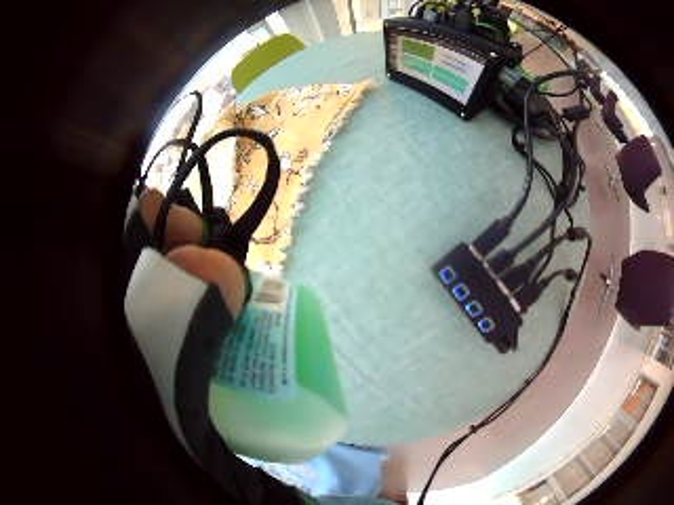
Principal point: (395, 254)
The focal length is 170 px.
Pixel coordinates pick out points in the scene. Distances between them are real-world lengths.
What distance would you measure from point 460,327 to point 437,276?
0.217ft

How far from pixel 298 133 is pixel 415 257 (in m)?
0.200

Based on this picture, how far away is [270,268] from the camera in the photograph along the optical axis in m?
0.162

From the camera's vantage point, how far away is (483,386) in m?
0.163

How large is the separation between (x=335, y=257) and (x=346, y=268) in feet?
0.049

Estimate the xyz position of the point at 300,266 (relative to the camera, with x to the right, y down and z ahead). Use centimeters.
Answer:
(-10.0, 1.2, 16.5)

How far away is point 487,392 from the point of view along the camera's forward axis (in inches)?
6.43

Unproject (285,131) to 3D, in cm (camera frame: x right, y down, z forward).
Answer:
(-13.9, -15.6, 15.1)

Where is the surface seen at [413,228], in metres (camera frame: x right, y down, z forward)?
(0.017, -0.024, 0.159)

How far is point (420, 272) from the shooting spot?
0.161 metres

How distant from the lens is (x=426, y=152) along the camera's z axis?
155mm

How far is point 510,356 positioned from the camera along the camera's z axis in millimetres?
161

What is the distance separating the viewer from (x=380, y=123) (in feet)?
0.506

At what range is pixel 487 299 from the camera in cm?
12.9

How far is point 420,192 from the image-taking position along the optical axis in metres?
0.157

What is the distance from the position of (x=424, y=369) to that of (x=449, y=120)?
0.932 ft

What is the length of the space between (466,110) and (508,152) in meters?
0.068

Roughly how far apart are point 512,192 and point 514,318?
0.128 meters
